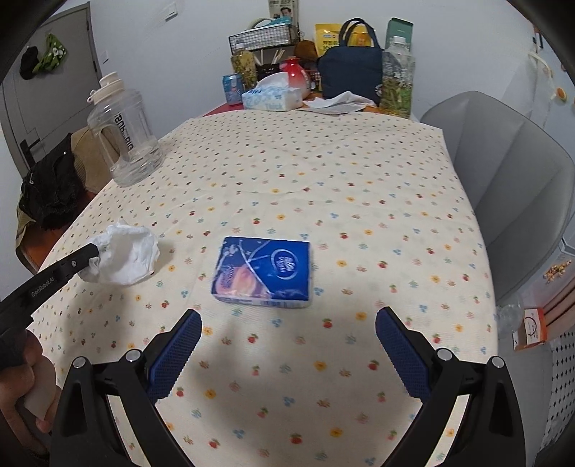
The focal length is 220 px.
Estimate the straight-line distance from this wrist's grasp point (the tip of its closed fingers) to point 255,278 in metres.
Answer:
0.038

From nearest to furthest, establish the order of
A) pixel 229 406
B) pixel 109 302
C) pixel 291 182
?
pixel 229 406
pixel 109 302
pixel 291 182

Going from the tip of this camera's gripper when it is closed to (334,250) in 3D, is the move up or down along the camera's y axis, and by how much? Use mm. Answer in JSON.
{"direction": "up", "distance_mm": 33}

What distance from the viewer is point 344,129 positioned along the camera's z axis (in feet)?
1.232

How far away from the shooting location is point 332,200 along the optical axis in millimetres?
237

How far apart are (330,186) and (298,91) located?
0.394m

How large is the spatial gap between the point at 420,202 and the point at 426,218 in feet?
0.096

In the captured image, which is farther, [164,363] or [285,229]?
[285,229]

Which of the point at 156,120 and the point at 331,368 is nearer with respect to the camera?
the point at 331,368

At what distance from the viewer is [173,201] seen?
0.270m

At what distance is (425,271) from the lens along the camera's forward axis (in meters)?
0.169

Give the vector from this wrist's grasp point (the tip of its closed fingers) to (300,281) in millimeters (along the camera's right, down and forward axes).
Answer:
(8, -11, 27)

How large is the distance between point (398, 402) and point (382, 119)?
51.0 centimetres

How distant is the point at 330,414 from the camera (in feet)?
0.360

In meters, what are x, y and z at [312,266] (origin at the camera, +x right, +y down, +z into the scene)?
(0.022, 0.017, 0.185)

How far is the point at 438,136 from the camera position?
36.7 cm

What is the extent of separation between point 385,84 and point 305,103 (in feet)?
0.760

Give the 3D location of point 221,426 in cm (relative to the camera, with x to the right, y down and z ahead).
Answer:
(-4.4, 12.1, 10.7)

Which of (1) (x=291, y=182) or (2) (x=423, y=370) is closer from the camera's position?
(2) (x=423, y=370)

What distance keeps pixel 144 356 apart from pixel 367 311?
14.7cm

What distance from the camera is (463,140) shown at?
377 mm

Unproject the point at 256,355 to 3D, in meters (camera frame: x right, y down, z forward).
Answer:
(-0.022, 0.077, 0.141)

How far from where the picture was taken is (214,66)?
75.2 centimetres

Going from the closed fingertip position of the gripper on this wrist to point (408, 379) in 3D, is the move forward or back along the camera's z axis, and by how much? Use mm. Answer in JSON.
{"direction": "back", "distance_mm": 63}

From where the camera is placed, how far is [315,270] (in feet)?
0.599

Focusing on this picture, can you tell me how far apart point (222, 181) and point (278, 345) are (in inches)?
8.78

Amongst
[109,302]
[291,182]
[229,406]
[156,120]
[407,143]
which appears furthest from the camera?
[156,120]
